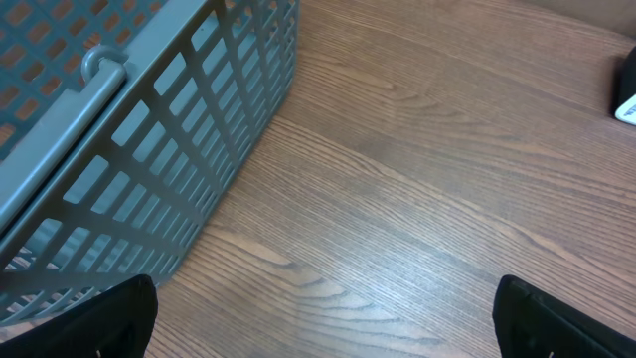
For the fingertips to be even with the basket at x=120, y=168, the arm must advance 9.1 cm.
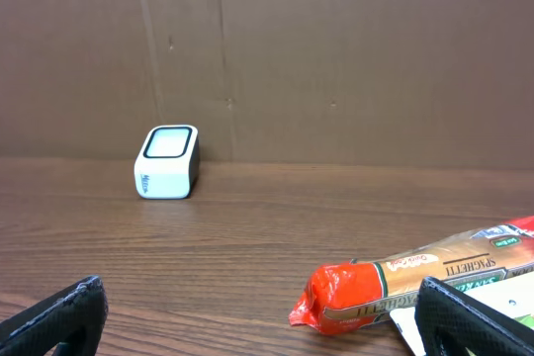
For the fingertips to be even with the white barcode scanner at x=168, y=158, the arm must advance 40.7 cm.
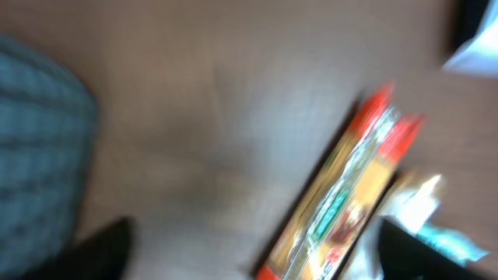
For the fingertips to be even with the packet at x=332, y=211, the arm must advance 15.2 cm.
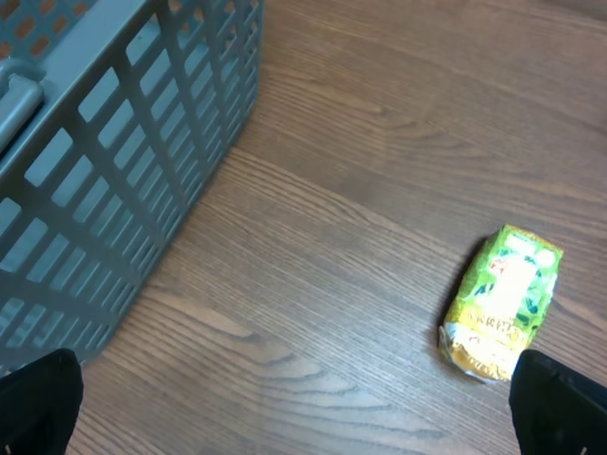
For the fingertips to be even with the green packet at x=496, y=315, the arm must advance 20.8 cm.
